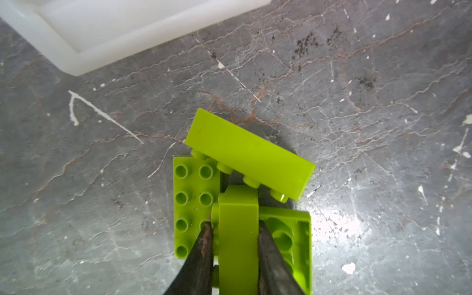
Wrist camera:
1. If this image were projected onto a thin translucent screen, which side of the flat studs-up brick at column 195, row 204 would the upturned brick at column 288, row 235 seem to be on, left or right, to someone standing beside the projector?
Right
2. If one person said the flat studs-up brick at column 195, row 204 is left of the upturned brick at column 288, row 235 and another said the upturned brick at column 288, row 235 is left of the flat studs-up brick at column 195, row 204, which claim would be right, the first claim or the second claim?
The first claim
